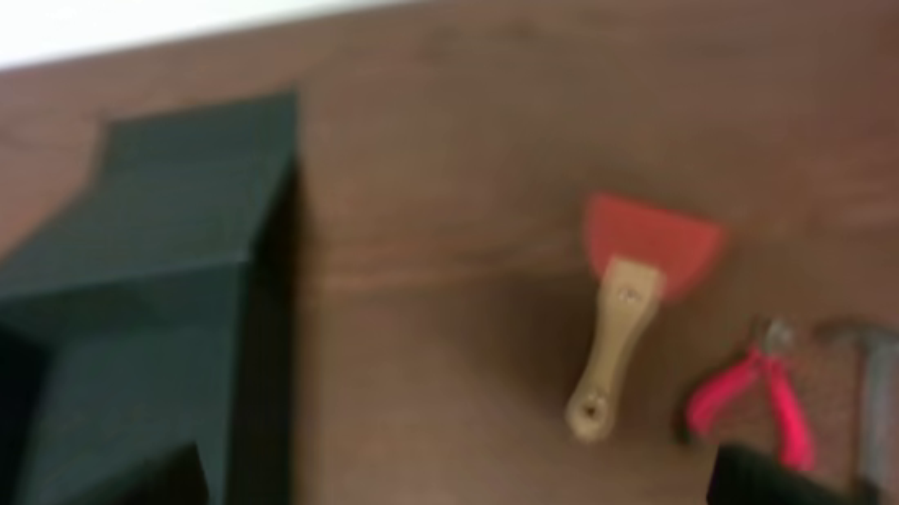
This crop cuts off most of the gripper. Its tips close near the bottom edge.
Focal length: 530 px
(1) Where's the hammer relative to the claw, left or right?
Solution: Right, that's it.
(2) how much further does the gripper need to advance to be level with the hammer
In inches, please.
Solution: Something like 9.0 in.
